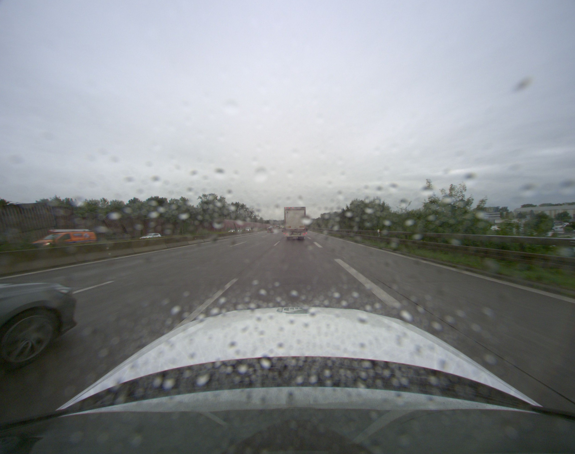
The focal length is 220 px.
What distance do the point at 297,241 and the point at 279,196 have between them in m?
5.54

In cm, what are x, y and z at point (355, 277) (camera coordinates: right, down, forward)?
(192, 153, 647)

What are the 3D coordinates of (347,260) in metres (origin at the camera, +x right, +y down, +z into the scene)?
(2.51, 1.54, 9.71)

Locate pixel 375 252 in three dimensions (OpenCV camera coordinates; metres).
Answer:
(4.88, 1.52, 12.54)

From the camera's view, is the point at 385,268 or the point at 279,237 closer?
the point at 385,268

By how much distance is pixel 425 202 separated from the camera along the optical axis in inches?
800

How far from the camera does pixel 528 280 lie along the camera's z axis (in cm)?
553

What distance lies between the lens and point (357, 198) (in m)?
44.8

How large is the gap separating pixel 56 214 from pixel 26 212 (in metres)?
3.43

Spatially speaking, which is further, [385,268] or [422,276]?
[385,268]

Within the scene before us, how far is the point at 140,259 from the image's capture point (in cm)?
1121

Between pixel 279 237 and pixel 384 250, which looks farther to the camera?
pixel 279 237

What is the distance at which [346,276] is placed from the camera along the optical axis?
260 inches

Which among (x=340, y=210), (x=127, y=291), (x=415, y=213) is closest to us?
(x=127, y=291)

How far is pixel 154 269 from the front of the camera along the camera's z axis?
26.9 feet

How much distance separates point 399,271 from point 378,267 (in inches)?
35.2

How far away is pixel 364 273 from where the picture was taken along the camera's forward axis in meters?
6.79

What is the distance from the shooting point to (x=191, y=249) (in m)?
15.8

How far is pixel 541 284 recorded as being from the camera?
5.21m

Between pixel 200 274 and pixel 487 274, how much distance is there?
900 centimetres

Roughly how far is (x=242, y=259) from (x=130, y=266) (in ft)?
14.8

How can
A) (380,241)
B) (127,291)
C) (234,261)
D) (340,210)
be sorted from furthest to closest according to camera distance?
(340,210), (380,241), (234,261), (127,291)

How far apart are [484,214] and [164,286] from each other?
2347cm
